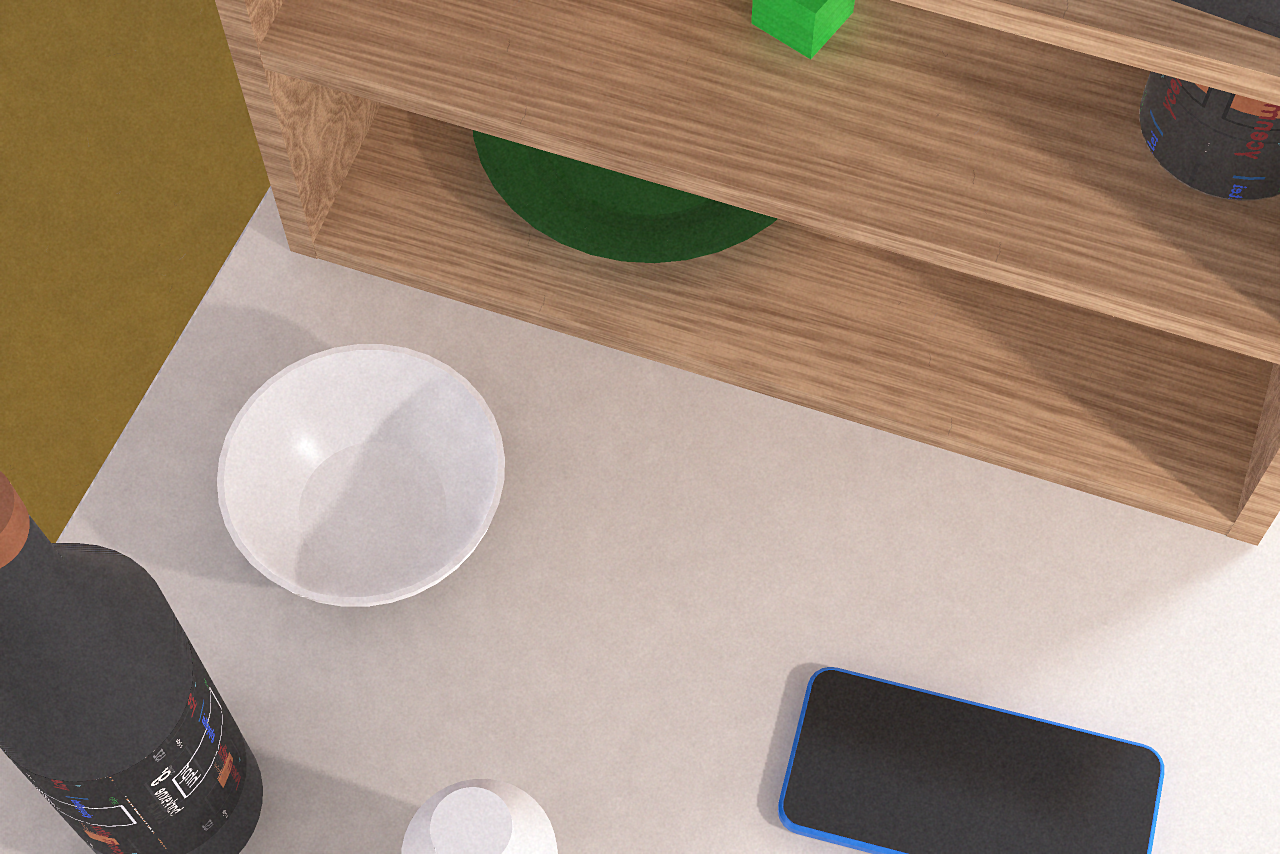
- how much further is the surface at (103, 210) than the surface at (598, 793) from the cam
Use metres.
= 0.924
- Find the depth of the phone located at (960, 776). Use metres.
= 0.886
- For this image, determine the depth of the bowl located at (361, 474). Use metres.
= 0.957
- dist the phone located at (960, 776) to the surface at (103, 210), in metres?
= 1.156
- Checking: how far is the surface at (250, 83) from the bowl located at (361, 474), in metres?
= 0.184
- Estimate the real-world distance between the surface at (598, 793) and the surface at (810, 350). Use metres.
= 0.228
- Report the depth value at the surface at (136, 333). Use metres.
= 1.762
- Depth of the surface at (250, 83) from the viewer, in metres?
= 0.890
